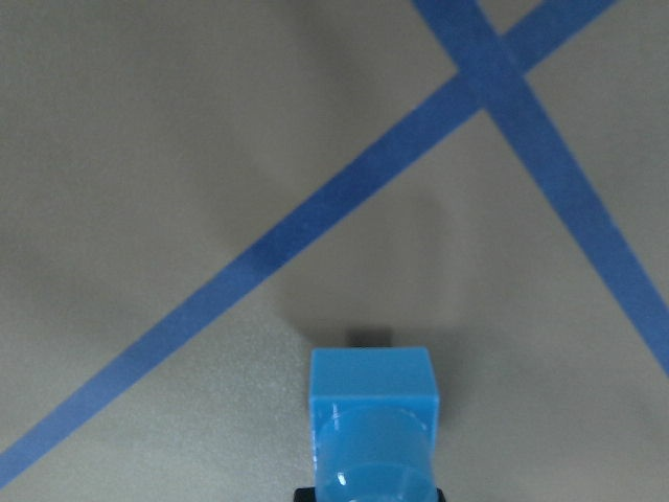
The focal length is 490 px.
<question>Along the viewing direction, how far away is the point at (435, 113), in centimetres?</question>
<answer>11.5 cm.</answer>
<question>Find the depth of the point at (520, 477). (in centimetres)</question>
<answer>17.7 cm.</answer>
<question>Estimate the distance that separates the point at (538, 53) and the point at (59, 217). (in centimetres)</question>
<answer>12.3 cm.</answer>
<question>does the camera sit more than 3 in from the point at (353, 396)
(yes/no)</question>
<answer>Yes.</answer>
